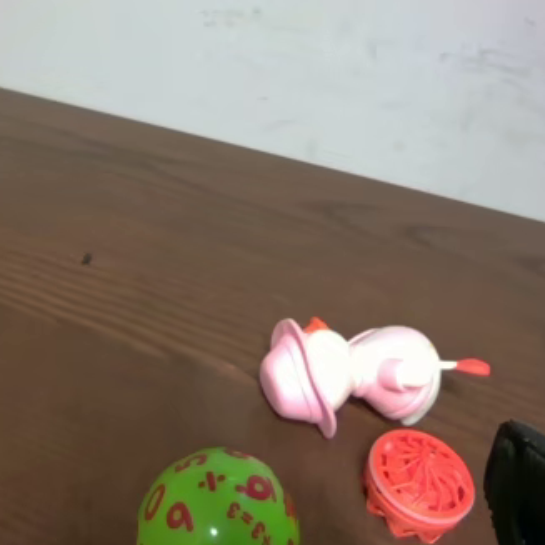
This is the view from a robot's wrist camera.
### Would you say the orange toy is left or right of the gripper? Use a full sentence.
The orange toy lies to the gripper's right.

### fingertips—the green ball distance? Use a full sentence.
The Euclidean distance from the gripper fingertips to the green ball is 112mm.

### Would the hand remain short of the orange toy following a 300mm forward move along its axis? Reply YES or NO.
NO

